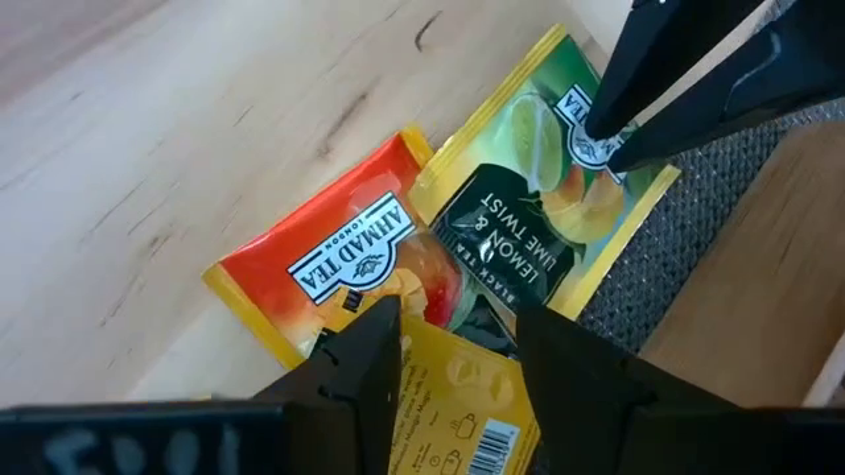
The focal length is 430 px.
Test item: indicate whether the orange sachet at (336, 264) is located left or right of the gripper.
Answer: For the orange sachet at (336, 264), it's left.
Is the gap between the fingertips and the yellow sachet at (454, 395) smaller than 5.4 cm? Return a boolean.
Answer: True
